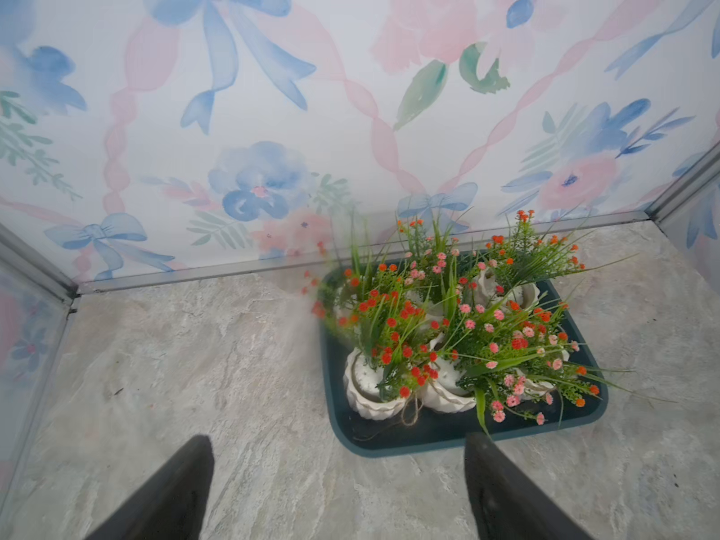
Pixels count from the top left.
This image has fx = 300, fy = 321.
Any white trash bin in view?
No
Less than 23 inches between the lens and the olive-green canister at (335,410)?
I don't see any olive-green canister in this image.
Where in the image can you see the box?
(426,447)
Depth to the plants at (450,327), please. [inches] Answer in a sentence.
From where the picture was taken, the plants at (450,327) are about 13.9 inches away.
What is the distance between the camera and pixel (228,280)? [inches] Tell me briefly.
The camera depth at pixel (228,280) is 20.8 inches.
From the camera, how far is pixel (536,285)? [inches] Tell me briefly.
The camera sees pixel (536,285) at a depth of 18.7 inches.
